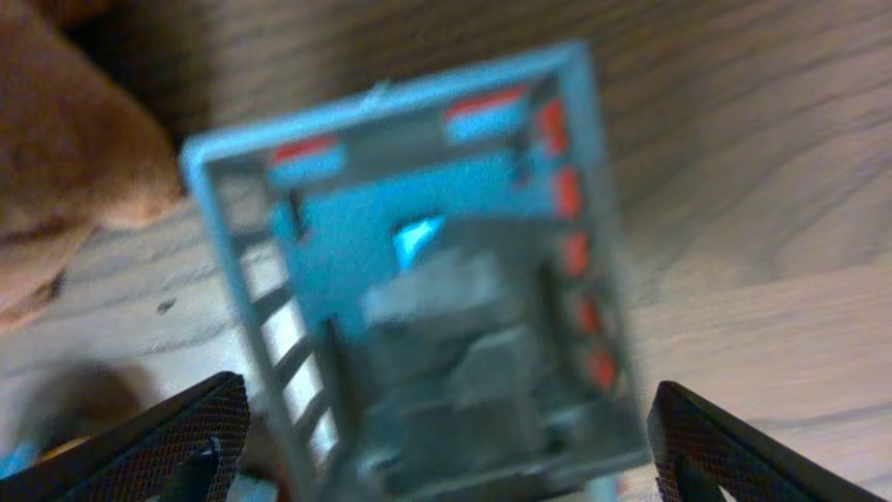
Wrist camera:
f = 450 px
What two moves in the plane perpendicular to the gripper's axis would put the TCP in line with the plush (cm)?
Left by 6.8 centimetres, up by 5.1 centimetres
How far past the fingertips, in the pointing direction, is the plush (cm)?
1.4 centimetres
